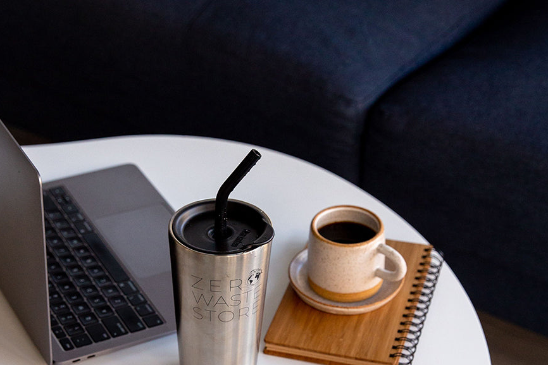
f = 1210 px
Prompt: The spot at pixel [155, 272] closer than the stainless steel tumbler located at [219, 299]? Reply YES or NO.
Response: NO

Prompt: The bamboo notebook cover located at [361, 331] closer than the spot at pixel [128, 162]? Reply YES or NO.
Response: YES

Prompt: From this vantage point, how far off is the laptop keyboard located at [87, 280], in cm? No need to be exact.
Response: The camera is 113 cm from the laptop keyboard located at [87, 280].

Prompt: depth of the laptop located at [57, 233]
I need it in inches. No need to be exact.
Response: The laptop located at [57, 233] sits about 46 in away.

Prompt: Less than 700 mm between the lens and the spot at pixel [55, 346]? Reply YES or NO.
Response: NO

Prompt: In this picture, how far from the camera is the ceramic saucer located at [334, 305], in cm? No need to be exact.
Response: Estimated at 110 cm.

